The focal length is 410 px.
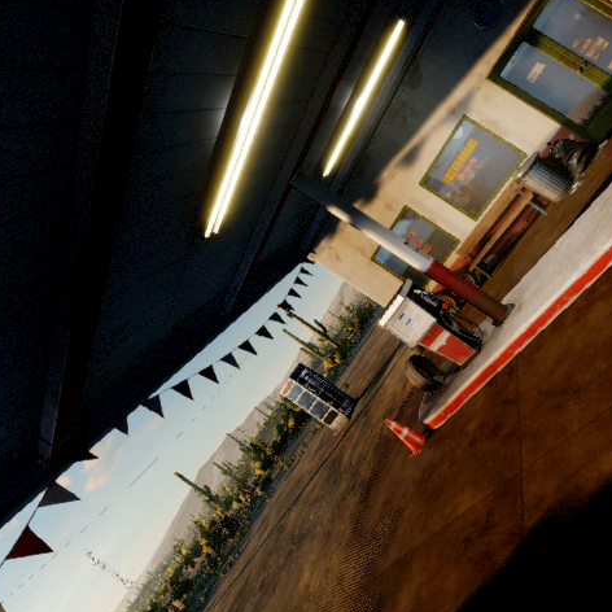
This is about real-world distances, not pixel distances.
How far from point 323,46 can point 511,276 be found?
532cm

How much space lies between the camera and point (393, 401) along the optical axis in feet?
34.6

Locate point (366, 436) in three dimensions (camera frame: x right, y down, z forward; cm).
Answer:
(163, 343, 1109)

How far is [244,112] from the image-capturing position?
413 cm

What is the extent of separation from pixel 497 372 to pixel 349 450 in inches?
280

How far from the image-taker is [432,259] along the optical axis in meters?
6.21

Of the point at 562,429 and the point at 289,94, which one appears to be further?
the point at 289,94

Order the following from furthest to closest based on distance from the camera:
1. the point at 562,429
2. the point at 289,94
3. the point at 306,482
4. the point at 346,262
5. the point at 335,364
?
the point at 335,364 → the point at 306,482 → the point at 346,262 → the point at 289,94 → the point at 562,429

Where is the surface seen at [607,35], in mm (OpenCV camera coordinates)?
(5426, -4864, 6789)

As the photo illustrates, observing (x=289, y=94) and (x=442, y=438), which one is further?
(x=442, y=438)

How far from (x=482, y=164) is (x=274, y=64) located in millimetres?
6256

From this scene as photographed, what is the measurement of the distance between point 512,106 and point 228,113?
648 cm

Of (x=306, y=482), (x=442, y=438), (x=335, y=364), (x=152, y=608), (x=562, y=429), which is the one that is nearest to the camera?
(x=562, y=429)

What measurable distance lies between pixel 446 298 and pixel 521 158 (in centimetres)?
369

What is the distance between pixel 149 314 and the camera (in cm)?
552

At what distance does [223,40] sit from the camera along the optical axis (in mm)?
3384

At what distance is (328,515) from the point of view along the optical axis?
9.71 meters

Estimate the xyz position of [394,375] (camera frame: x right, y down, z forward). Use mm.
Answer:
(2736, 2091, 12556)

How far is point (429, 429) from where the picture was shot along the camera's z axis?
690cm

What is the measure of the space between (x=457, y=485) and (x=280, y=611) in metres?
5.97

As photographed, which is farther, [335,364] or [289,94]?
[335,364]

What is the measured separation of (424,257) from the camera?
620 cm

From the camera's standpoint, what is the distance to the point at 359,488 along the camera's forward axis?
8714mm
